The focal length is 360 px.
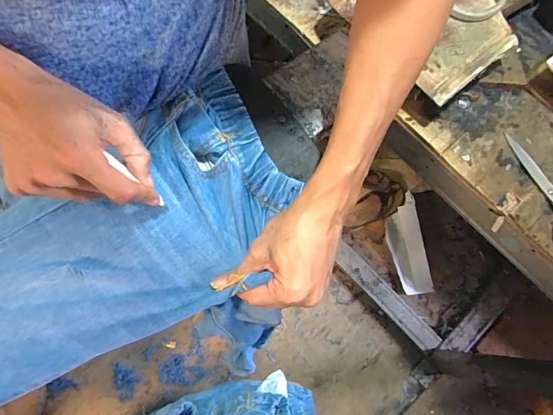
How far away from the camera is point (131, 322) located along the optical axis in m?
0.349

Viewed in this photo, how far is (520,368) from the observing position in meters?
1.043

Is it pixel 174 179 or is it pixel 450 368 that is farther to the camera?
pixel 450 368

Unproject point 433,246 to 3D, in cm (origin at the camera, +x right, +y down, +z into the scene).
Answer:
(55.6, 13.9, 124.7)

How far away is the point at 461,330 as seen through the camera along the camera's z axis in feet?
3.664

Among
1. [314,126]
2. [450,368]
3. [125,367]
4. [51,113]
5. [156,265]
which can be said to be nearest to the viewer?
[51,113]

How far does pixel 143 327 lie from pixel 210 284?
0.232 feet

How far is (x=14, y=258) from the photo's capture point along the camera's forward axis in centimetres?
36.2

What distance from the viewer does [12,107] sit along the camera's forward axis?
284 mm

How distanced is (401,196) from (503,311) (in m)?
0.480

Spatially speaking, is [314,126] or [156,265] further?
[314,126]

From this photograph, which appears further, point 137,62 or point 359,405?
point 359,405

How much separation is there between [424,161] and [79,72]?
41.9 centimetres

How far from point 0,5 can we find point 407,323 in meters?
1.164

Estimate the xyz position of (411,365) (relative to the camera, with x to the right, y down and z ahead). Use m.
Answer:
(0.435, 0.508, 1.136)

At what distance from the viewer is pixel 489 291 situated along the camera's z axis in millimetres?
1127

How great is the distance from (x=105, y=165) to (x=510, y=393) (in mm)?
1343

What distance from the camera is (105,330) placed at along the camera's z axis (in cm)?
34.7

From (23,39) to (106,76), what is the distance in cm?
6.2

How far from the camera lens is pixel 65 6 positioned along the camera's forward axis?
0.288 meters

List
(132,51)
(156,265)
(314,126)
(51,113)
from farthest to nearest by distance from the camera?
1. (314,126)
2. (156,265)
3. (132,51)
4. (51,113)

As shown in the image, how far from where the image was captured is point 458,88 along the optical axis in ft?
1.360

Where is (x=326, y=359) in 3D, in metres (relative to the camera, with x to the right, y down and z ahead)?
(0.164, 0.492, 1.167)
